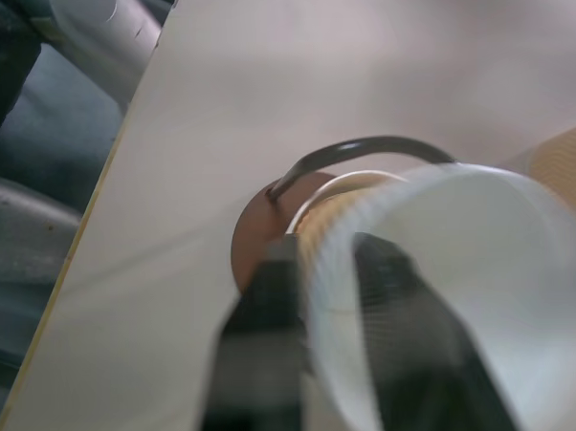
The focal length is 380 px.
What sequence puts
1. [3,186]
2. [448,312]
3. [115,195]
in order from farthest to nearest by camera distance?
[3,186], [115,195], [448,312]

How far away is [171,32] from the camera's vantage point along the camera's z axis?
0.24 m

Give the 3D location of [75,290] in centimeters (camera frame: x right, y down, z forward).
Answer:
(-12.6, 4.4, 22.3)

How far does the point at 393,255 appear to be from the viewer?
79 millimetres

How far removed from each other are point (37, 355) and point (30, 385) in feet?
0.06

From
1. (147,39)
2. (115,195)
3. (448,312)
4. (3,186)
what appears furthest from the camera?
(147,39)

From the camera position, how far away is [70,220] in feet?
1.29

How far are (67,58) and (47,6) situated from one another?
0.275 feet

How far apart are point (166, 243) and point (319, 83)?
5.76 inches

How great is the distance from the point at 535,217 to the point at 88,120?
0.93 meters

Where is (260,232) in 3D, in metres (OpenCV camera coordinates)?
(-0.017, 0.011, 0.236)

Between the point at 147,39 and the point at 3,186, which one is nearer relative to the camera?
the point at 3,186

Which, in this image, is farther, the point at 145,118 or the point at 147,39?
the point at 147,39

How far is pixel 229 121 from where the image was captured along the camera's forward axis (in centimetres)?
24.3

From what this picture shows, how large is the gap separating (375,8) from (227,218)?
7.34 inches

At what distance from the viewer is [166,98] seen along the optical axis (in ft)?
0.78

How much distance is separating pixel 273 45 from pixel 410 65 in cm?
10.2

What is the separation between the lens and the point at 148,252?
0.23m

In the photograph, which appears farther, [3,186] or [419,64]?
[3,186]

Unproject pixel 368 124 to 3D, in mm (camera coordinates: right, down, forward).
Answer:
(56, -63, 260)

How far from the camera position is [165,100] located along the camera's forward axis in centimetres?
23.7

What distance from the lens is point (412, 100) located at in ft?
0.88

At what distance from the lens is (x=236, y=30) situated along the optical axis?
24.8 centimetres
